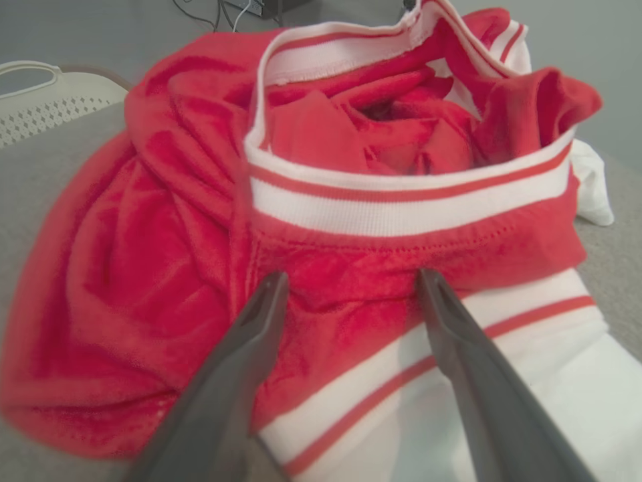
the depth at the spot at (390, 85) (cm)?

16.1 cm.

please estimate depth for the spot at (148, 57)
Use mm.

895 mm.

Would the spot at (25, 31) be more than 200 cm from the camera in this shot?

No.

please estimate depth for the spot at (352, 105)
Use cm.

15.7 cm.

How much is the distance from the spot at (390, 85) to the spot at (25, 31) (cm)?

114.1 cm.

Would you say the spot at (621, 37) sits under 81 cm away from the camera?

Yes.

